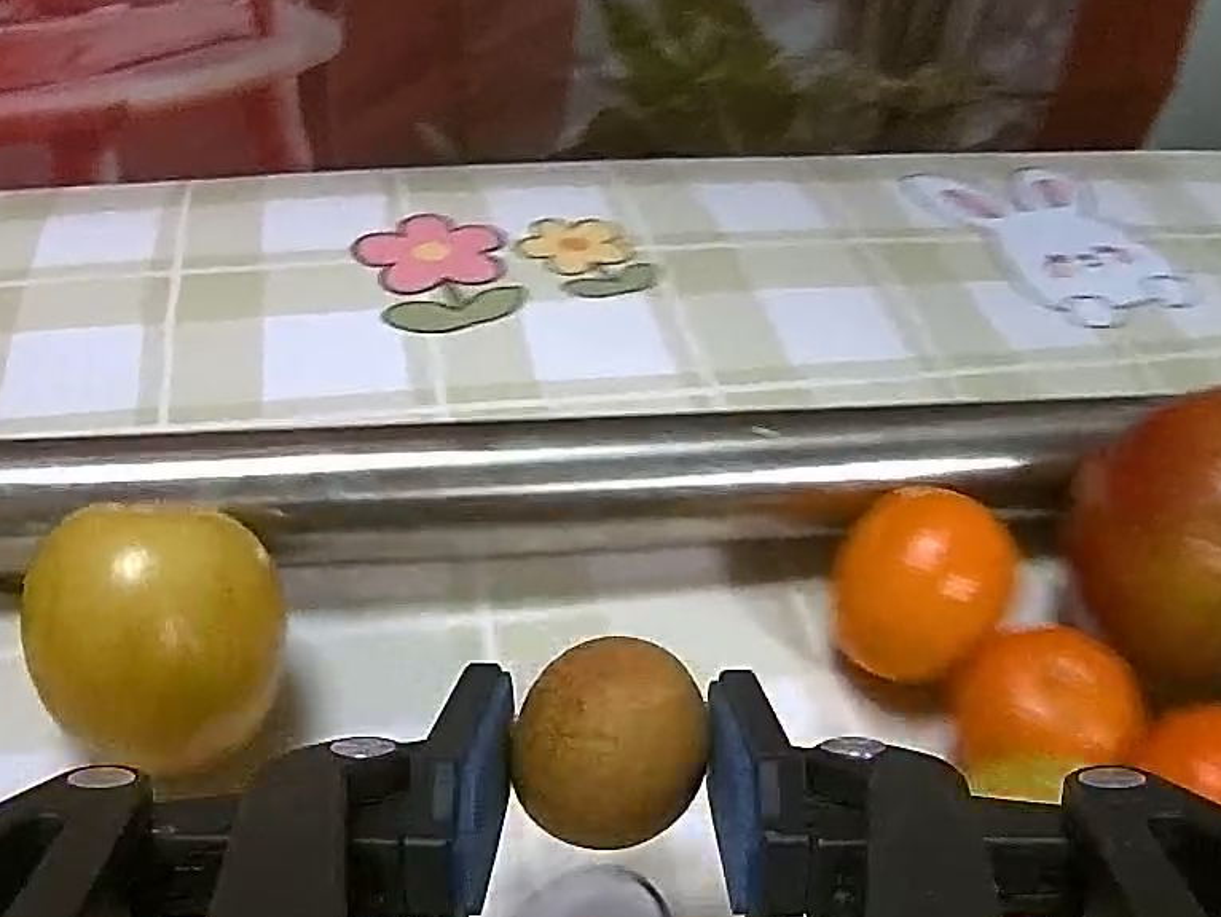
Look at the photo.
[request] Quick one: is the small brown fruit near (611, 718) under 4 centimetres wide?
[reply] Yes.
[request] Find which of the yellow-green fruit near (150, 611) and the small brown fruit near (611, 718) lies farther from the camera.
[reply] The yellow-green fruit.
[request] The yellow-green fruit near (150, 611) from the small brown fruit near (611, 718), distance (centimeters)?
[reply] 8.1 centimetres.
